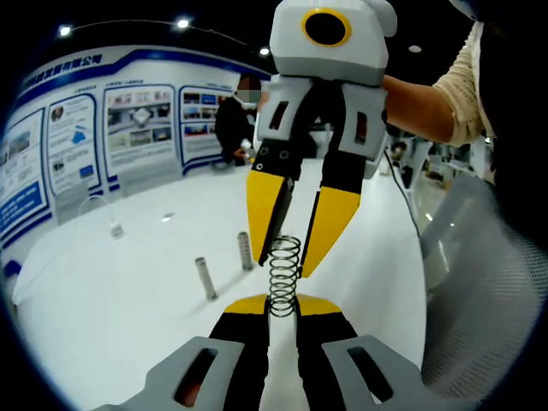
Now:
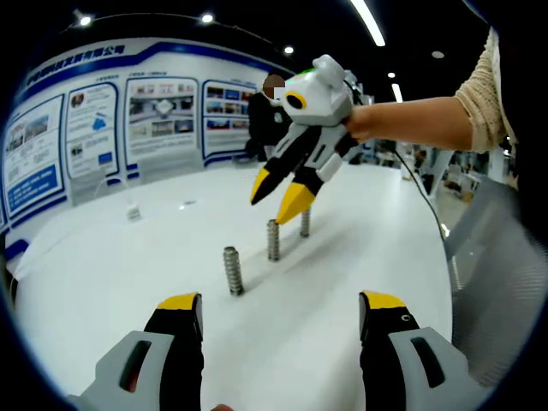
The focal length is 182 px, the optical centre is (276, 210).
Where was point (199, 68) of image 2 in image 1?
[175, 74]
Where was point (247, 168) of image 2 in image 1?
[224, 173]
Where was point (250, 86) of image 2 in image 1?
[226, 90]
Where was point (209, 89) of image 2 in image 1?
[185, 95]
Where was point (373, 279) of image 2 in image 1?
[344, 282]
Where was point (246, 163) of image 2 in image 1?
[223, 169]
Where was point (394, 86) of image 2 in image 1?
hidden
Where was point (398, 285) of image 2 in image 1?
[369, 286]
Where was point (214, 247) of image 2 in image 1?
[193, 259]
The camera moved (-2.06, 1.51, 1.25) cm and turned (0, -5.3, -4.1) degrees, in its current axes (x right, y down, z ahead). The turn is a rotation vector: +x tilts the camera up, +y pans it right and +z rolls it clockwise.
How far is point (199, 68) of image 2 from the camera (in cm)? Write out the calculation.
Same point in image 1: (175, 74)
Lens distortion: too large to triangulate
Depth ≈ 166.5 cm
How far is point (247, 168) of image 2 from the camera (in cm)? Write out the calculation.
Same point in image 1: (224, 173)
Lens distortion: small
Without the rotation = (224, 173) rotated by (0, 5.3, 4.1) degrees = (244, 171)
Parallax in x = 244 - 247 = -3 px, too small to triangulate
Depth ≈ 108.3 cm
